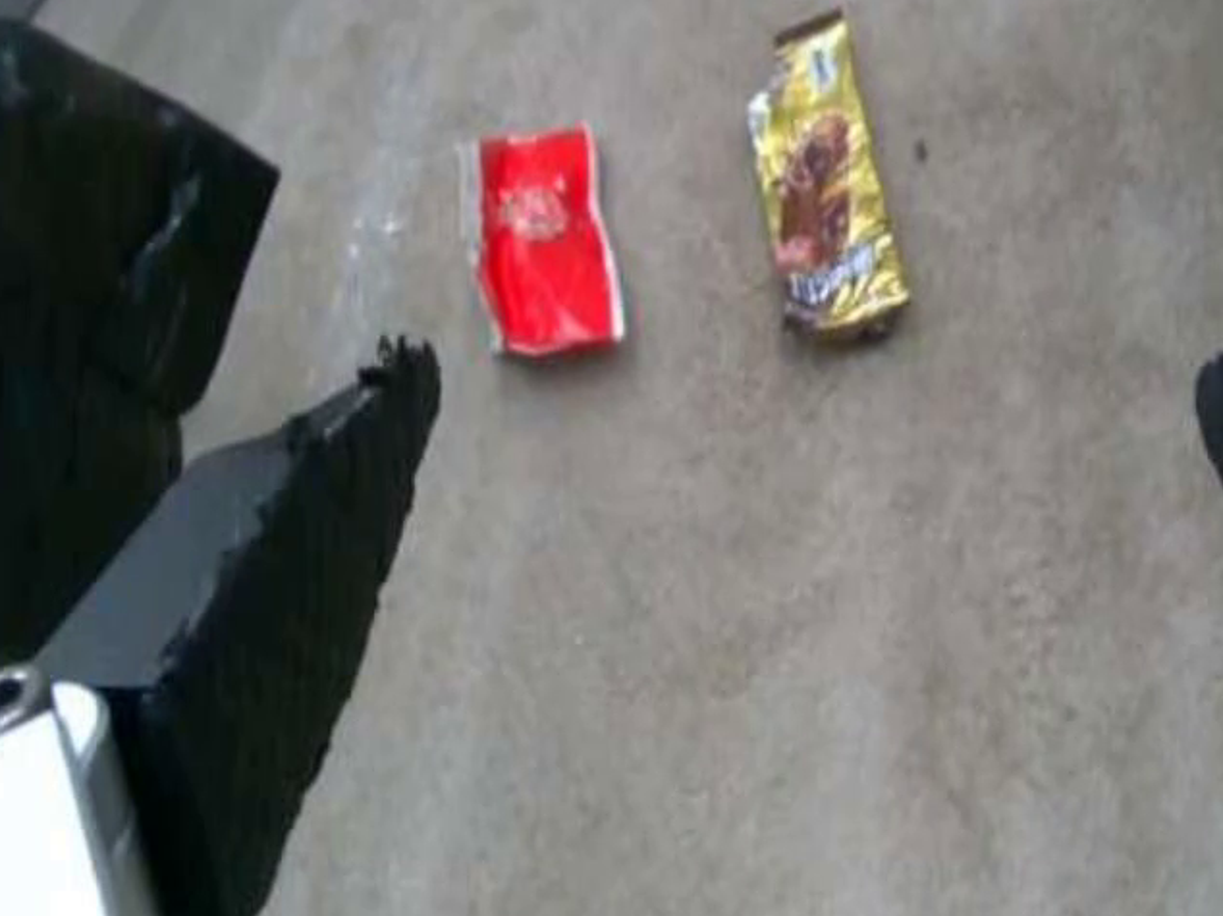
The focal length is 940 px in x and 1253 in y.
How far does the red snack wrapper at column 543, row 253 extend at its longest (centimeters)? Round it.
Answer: Best guess, 14 cm.
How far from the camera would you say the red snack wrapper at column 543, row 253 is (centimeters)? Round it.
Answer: Looks like 58 cm.
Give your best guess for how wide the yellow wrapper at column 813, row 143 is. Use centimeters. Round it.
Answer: My estimate is 7 cm.
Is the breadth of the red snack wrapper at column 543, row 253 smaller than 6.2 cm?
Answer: no
